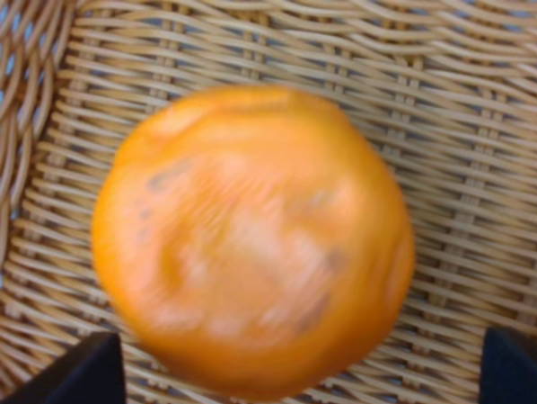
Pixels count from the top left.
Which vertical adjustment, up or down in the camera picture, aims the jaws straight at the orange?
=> Up.
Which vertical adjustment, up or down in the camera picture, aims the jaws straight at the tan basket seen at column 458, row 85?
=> Up.
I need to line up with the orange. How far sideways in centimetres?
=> Left: 1.1cm.
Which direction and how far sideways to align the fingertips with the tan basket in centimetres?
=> Right: 4.7cm.
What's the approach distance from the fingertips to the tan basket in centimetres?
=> 6.6cm.
